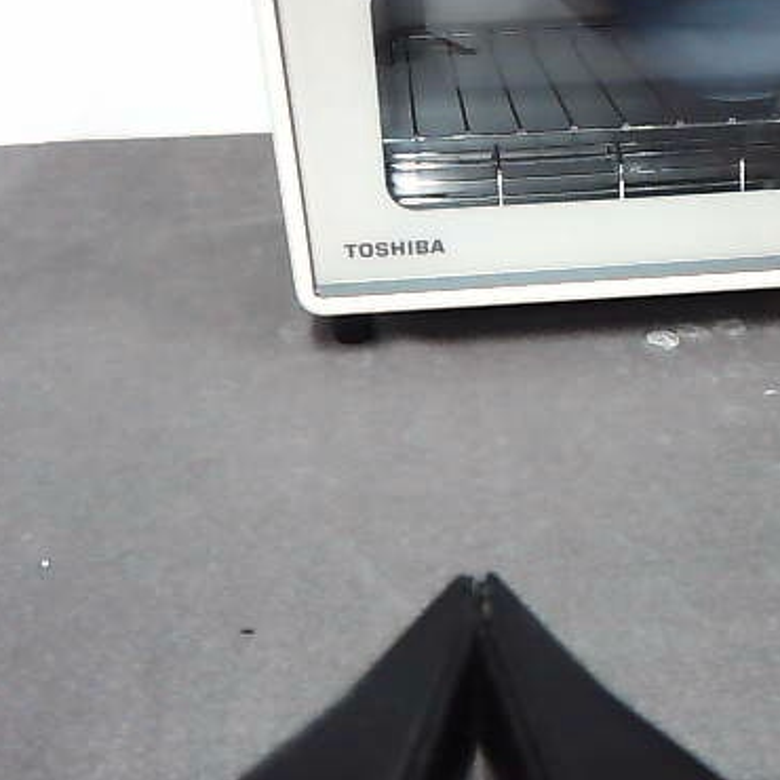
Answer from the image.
How far must the end effector move forward until its tips are level with the cream-white boxy Toshiba toaster oven? (Unit: mm) Answer: ~289 millimeters
Relative to my fingertips, how far to the side is the cream-white boxy Toshiba toaster oven? (Unit: mm) Answer: Right: 27 millimeters
